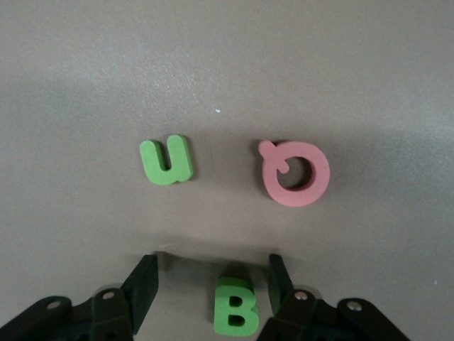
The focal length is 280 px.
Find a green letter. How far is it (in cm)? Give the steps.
Location: (235, 309)
Edge pixels: (215, 306), (255, 306)
Size in pixels = 255 - 215 = 40 px
Real size: about 2.2 cm
Depth = focal length * real size / size in pixels = 280 * 2.2 / 40 = 15.4 cm
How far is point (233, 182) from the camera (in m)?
0.14
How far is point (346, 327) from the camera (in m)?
0.10
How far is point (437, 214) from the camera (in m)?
0.14
